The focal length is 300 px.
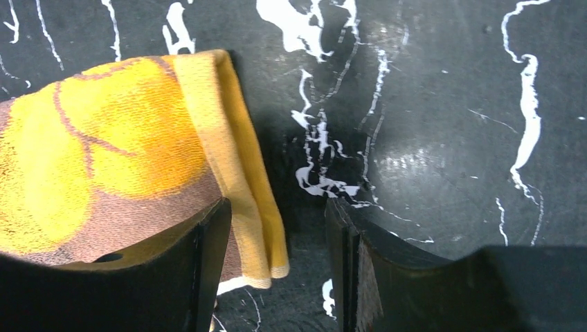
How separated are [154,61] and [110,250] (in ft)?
0.342

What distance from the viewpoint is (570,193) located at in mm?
135

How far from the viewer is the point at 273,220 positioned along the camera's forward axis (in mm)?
155

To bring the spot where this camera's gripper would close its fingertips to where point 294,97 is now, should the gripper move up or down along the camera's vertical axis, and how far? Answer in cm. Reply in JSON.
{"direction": "up", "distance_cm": 5.0}

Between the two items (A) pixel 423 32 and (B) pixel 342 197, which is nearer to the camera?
(A) pixel 423 32

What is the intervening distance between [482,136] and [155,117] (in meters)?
0.141

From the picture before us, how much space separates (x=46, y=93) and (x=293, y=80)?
0.352 ft

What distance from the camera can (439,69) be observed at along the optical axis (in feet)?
0.410

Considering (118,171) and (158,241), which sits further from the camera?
(118,171)

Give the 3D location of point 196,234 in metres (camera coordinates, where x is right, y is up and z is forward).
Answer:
(-0.031, -0.021, 0.097)

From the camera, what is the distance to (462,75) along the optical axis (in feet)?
0.409

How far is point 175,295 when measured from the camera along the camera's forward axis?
0.250 ft

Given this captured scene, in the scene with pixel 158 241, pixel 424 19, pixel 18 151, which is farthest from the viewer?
pixel 18 151

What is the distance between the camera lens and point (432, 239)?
5.96 inches

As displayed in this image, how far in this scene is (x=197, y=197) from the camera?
143mm

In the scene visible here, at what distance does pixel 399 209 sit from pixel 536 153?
0.063m

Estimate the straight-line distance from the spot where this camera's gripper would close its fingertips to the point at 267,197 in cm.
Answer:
0.6

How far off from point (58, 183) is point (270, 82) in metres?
0.111

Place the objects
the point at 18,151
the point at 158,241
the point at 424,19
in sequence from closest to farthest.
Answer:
the point at 158,241 → the point at 424,19 → the point at 18,151

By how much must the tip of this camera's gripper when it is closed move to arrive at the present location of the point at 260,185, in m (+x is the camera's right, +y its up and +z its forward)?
(-0.008, 0.009, -0.001)

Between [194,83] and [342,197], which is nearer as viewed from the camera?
[194,83]

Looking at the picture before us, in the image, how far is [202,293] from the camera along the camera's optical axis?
0.100 metres

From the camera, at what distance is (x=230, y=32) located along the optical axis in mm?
131

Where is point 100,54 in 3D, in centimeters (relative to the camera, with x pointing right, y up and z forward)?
(-9.2, 5.4, 14.2)

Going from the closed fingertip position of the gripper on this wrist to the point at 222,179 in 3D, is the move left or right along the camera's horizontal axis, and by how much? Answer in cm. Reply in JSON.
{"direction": "left", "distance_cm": 2.4}

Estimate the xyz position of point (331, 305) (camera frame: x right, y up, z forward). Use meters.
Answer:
(0.022, -0.079, 0.174)

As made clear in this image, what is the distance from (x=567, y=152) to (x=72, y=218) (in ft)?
0.771
